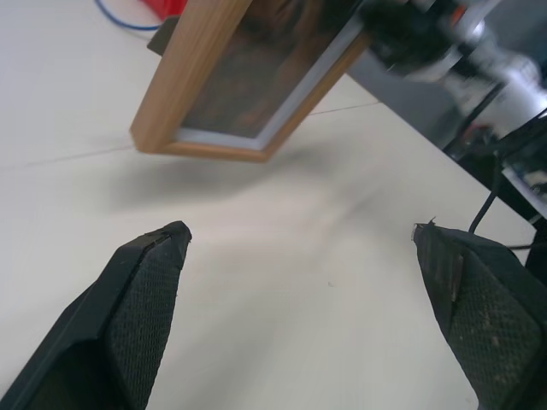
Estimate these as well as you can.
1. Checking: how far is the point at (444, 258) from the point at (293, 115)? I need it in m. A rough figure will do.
Just about 0.25 m.
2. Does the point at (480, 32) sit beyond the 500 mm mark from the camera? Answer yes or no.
No
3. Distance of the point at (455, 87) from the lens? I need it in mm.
312 mm from the camera.
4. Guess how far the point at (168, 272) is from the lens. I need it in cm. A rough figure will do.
The depth is 9 cm.
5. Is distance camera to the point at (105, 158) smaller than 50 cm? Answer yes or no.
Yes
